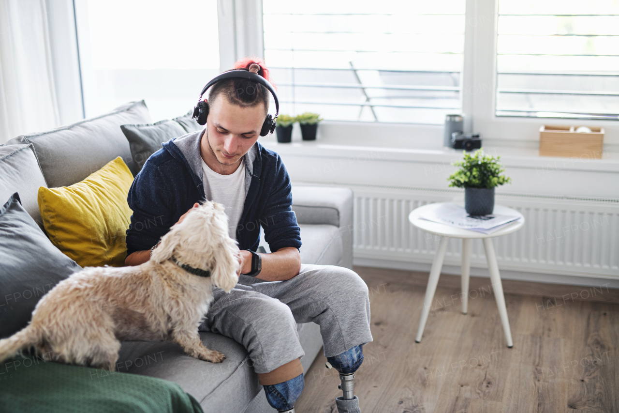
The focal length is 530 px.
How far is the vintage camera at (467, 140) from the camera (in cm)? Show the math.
Endpoints: (450, 139), (481, 143)
True size ~ 15.3 cm
Size in the image = sqrt((481 - 450)**2 + (143 - 139)**2) = 31 px
Distance from the camera = focal length * true size / size in the image = 530 * 15.3 / 31 = 261.6 cm
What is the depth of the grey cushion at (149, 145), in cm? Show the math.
Endpoints: (134, 162), (180, 125)
True size ~ 20.6 cm
Size in the image = sqrt((180 - 134)**2 + (162 - 125)**2) = 59 px
Distance from the camera = focal length * true size / size in the image = 530 * 20.6 / 59 = 185.1 cm
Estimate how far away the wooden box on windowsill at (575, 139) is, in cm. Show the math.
Endpoints: (539, 139), (603, 143)
True size ~ 29.7 cm
Size in the image = sqrt((603 - 539)**2 + (143 - 139)**2) = 64 px
Distance from the camera = focal length * true size / size in the image = 530 * 29.7 / 64 = 246.0 cm
